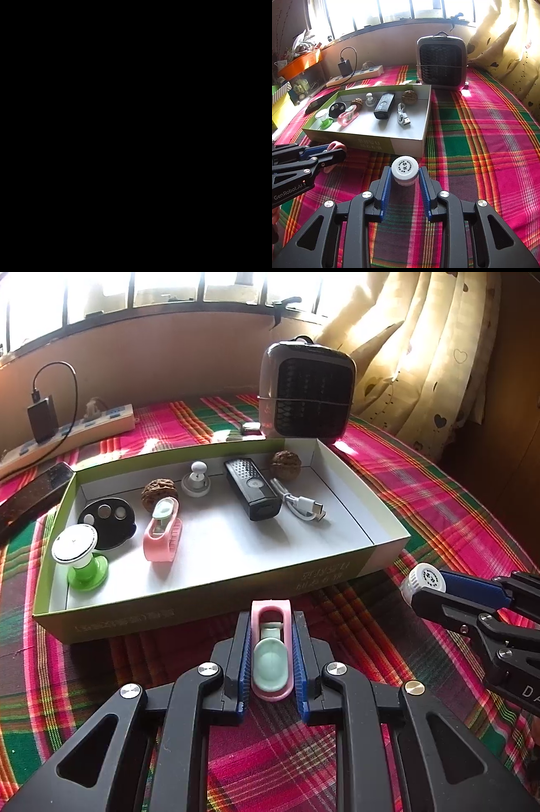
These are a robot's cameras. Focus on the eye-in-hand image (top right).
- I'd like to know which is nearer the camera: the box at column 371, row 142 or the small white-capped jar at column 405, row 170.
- the small white-capped jar
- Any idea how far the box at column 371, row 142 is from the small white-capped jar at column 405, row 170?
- about 67mm
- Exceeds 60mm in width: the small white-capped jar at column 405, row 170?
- no
